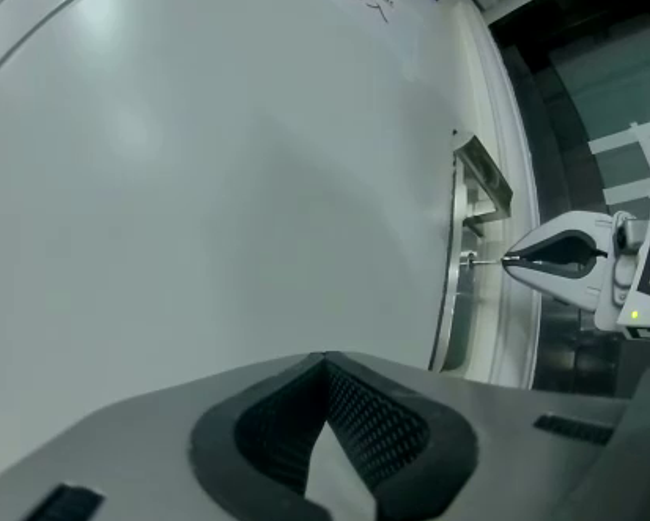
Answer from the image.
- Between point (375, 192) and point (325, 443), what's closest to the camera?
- point (325, 443)
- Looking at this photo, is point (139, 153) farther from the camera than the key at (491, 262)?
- no
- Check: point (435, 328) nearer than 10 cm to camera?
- no
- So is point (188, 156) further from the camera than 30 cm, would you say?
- no
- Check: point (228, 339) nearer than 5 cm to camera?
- no
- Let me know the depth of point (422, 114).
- 25.7 cm
